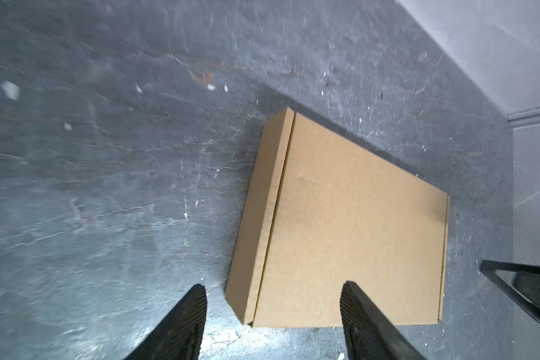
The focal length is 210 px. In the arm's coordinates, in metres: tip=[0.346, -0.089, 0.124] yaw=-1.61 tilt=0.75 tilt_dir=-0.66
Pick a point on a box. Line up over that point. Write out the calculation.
Box: pixel (342, 217)
Where the gripper would land: (217, 253)
Error right in the picture ~ 0.103 m
Error up in the picture ~ 0.029 m
Picture right, in the arm's axes = (cos(yaw), sin(yaw)) = (cos(-1.61), sin(-1.61)) = (-0.039, -0.999)
Picture up, in the arm's axes = (-sin(yaw), cos(yaw)) = (0.999, -0.039)
Move = error right * picture right + error up * picture up = 0.103 * (-0.039, -0.999) + 0.029 * (0.999, -0.039) = (0.025, -0.104) m
Target = tip + move = (0.346, -0.089) + (0.025, -0.104) = (0.371, -0.193) m
Length of the move = sqrt(0.025**2 + (-0.104)**2) = 0.107 m
Lined up before moving (within 0.02 m)? 0.107 >= 0.02, so no
